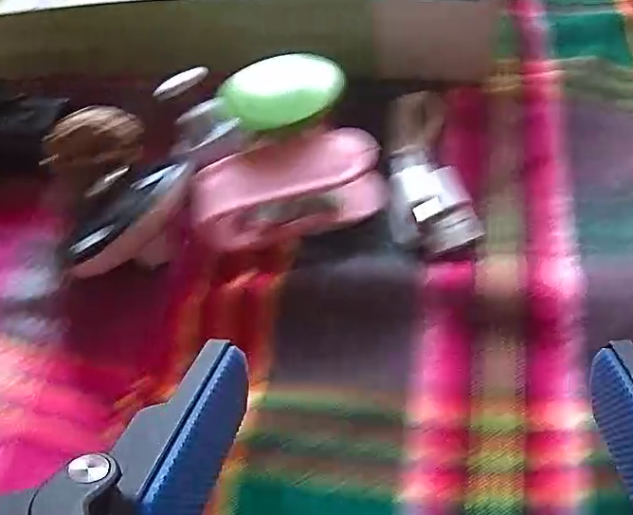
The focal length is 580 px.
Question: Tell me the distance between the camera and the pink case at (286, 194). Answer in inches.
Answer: 5.7 in

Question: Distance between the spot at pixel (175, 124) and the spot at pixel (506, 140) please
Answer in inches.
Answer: 4.5 in

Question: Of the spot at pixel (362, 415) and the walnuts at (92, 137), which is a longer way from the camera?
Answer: the walnuts at (92, 137)

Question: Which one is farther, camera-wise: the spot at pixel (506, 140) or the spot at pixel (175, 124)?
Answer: the spot at pixel (175, 124)

